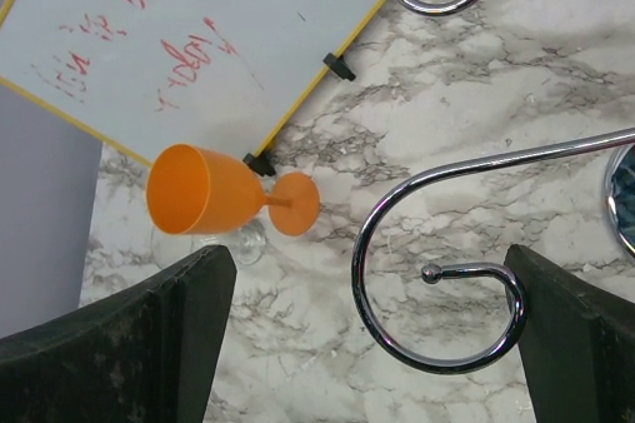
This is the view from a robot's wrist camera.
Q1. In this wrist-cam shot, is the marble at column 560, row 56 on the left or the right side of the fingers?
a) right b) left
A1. a) right

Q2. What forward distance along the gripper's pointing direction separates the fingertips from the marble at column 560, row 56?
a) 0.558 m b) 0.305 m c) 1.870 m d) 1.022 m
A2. b) 0.305 m

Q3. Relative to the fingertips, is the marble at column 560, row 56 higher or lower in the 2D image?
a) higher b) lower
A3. a) higher

